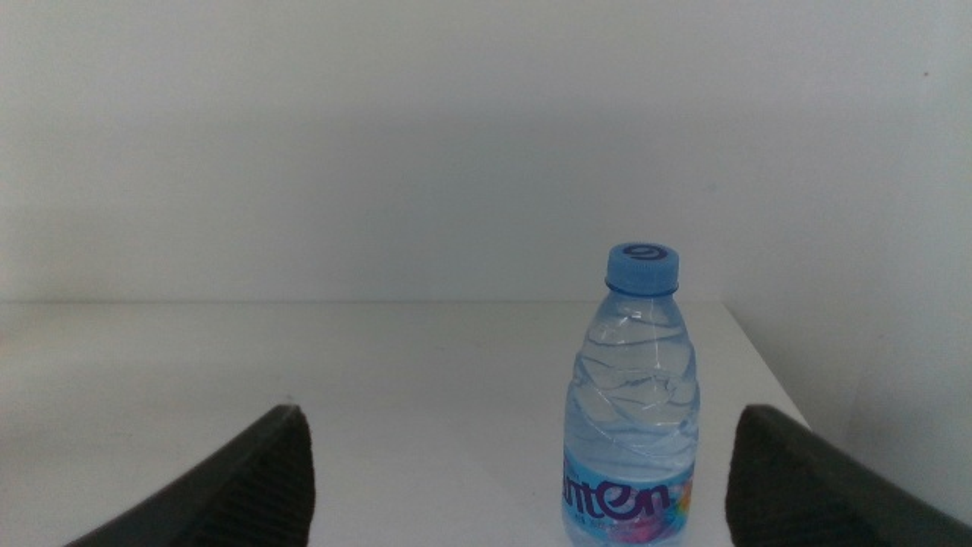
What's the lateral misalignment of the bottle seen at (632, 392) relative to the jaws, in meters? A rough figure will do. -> Right: 0.06 m
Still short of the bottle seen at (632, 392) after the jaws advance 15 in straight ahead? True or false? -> False
